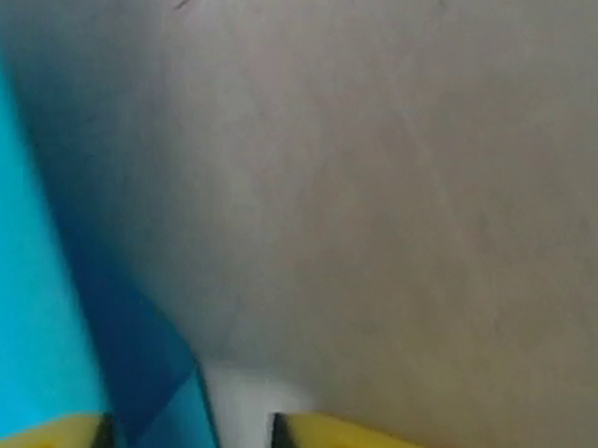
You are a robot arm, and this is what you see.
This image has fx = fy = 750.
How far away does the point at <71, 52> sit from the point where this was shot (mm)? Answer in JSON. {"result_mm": 96}
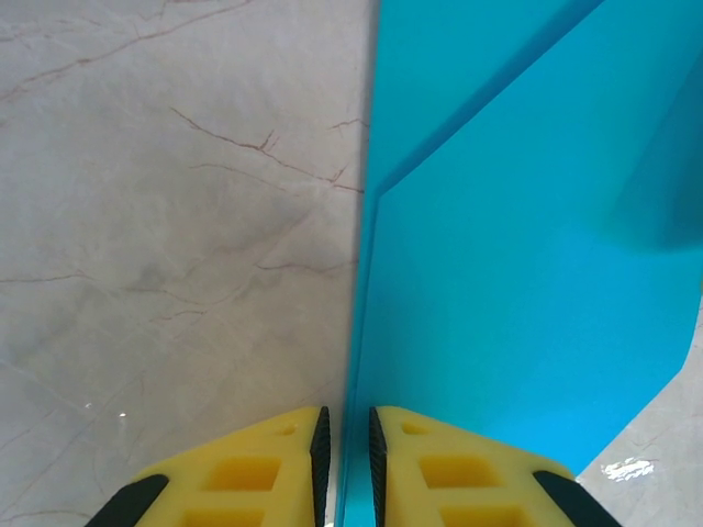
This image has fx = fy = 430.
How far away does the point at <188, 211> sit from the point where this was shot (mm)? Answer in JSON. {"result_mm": 78}
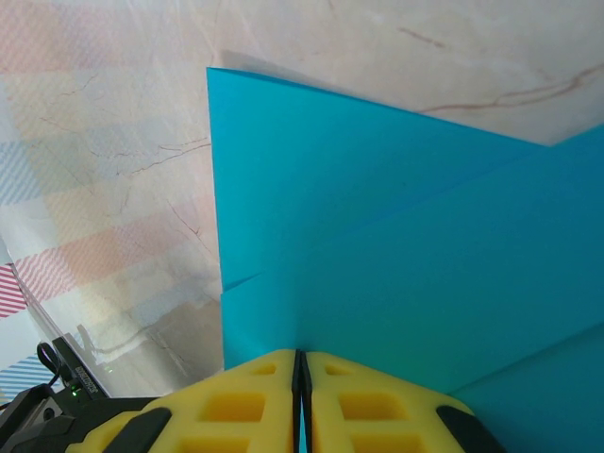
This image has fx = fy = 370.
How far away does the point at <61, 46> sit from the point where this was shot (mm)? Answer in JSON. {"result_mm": 132}
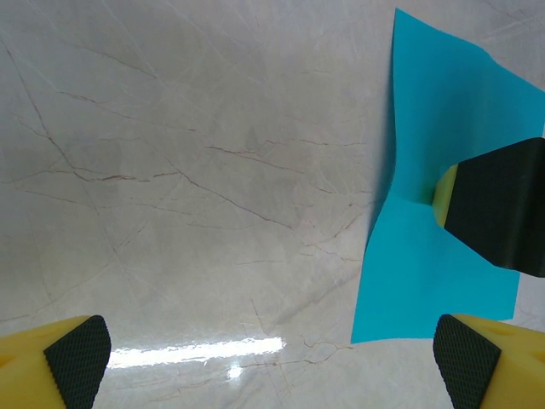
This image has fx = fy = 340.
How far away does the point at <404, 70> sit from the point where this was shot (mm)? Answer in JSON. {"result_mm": 189}
